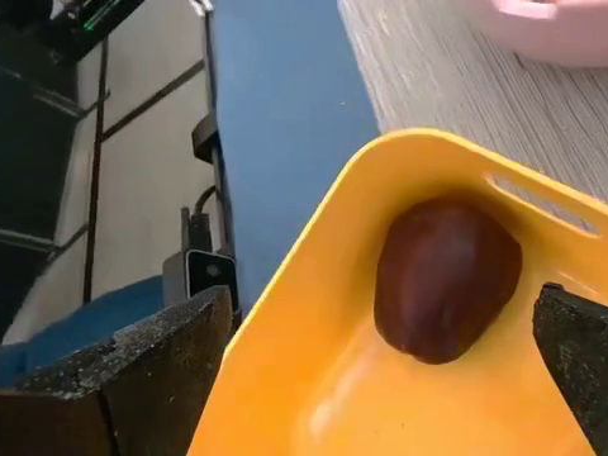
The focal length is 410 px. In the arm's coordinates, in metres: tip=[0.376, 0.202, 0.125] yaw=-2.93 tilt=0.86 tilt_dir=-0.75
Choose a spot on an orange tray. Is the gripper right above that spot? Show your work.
Orange tray: at (321, 393)
Going straight down, the gripper lands at: (465, 321)
Offset right in the image ~ -0.099 m
Offset up in the image ~ -0.034 m
Image right, in the arm's axes = (cos(yaw), sin(yaw)) = (cos(-2.93), sin(-2.93)) = (-0.978, -0.210)
Image up, in the arm's axes = (-sin(yaw), cos(yaw)) = (0.210, -0.978)
Move = offset right * image right + offset up * image up = -0.099 * (-0.978, -0.210) + (-0.034) * (0.210, -0.978) = (0.090, 0.054) m
Target = tip + move = (0.376, 0.202) + (0.090, 0.054) = (0.466, 0.256) m
Length of the move = sqrt(0.090**2 + 0.054**2) = 0.105 m
Lined up (within 0.02 m)? 0.105 >= 0.02, so no
